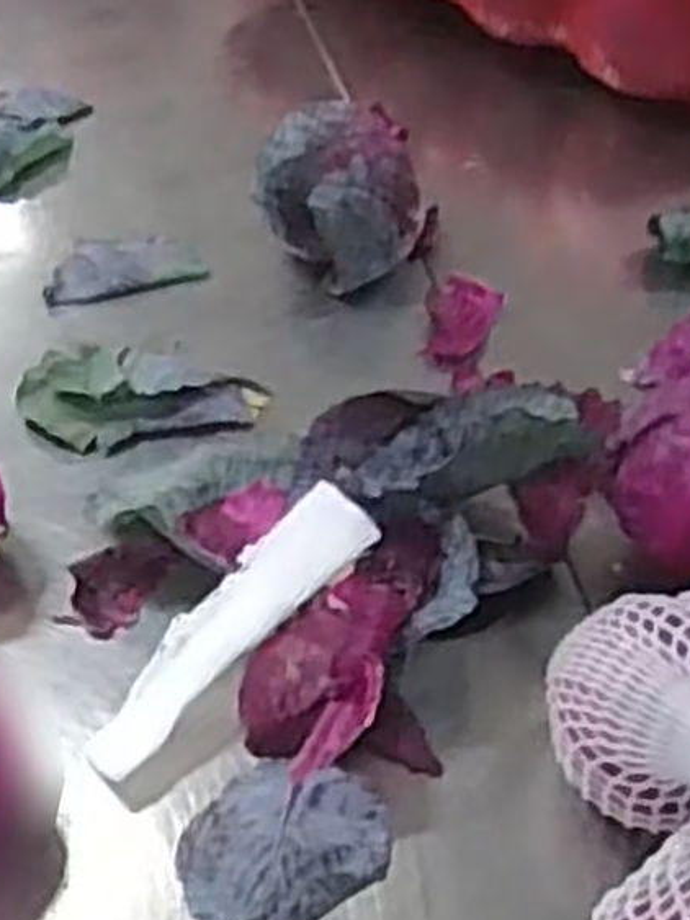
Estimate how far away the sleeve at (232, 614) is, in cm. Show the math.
Edge pixels: (86, 757), (355, 503)
Actual size ≈ 22.2 cm
Size in the image = sqrt((355 - 86)^2 + (757 - 503)^2) = 370 px
Focal length ≈ 1280 px
Depth = focal length * actual size / size in the image = 1280 * 22.2 / 370 = 76.8 cm
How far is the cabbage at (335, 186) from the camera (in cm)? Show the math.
Edge pixels: (300, 107), (391, 273)
Actual size ≈ 15.6 cm
Size in the image = sqrt((391 - 300)^2 + (273 - 107)^2) = 189 px
Depth = focal length * actual size / size in the image = 1280 * 15.6 / 189 = 105.7 cm
